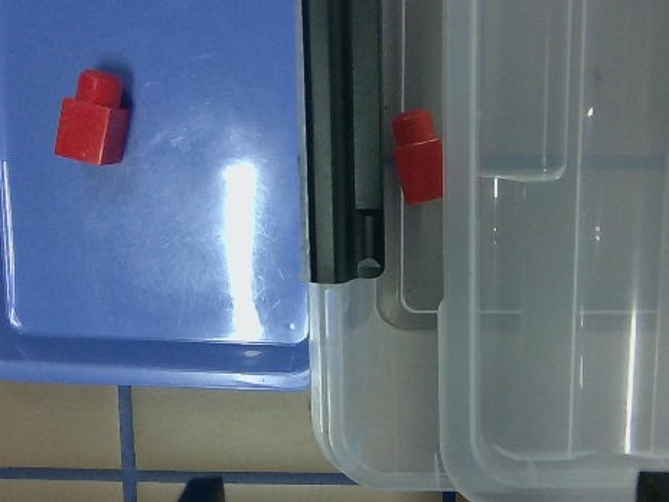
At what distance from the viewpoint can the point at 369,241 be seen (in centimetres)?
29.5

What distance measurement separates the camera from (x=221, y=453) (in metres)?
0.50

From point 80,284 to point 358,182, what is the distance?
27.5 cm

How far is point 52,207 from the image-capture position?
47.2cm

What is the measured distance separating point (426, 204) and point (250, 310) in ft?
0.47

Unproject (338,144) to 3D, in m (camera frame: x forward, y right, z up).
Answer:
(0.282, 0.002, 0.045)

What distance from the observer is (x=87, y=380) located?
0.47 m

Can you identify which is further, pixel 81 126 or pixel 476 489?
pixel 81 126

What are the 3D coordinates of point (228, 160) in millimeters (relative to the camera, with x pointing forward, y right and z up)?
(459, -72, 61)

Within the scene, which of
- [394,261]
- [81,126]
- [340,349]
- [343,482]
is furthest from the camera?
[343,482]

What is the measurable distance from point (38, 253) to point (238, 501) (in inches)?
9.09

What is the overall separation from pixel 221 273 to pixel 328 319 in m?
0.19

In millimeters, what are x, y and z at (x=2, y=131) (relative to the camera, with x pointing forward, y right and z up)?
(465, -224, 80)

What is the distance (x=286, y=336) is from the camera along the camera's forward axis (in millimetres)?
479

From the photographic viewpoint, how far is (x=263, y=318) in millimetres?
477

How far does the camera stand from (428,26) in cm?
43.4

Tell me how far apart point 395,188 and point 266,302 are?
4.80 inches

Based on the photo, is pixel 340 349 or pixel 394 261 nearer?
pixel 340 349

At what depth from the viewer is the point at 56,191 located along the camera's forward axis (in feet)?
1.54

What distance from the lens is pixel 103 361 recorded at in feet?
1.55

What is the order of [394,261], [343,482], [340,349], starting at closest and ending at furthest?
[340,349] → [394,261] → [343,482]

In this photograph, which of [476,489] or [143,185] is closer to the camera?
[476,489]

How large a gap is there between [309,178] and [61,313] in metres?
0.28
